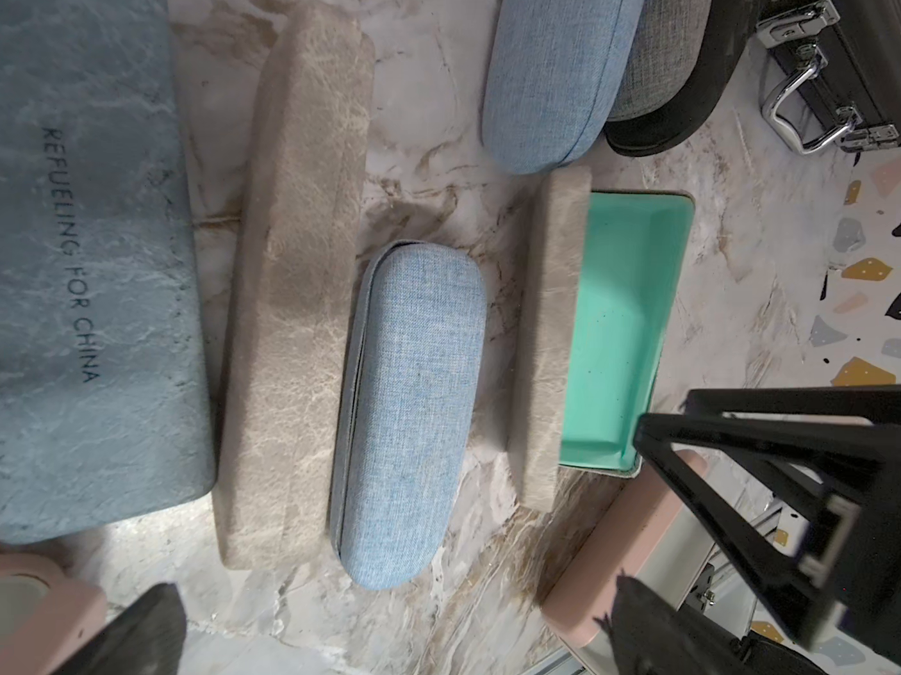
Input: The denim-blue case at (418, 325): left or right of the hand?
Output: right
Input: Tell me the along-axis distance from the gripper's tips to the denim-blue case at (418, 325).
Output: 11.0 centimetres
